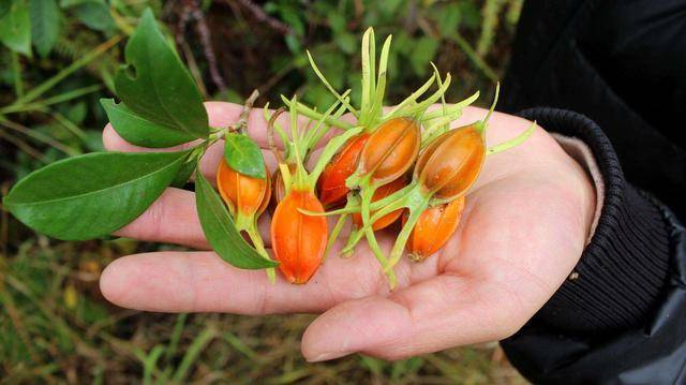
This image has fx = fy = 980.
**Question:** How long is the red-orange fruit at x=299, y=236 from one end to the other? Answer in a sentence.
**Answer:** From one end to the other, the red-orange fruit at x=299, y=236 is roughly 33 millimeters.

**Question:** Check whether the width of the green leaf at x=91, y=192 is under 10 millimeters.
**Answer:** no

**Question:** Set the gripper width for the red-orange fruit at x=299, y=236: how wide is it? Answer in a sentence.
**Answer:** In reality, the red-orange fruit at x=299, y=236 is 20 millimeters wide.

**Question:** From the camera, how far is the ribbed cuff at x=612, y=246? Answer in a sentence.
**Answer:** The ribbed cuff at x=612, y=246 appears at a camera distance of 363 millimeters.

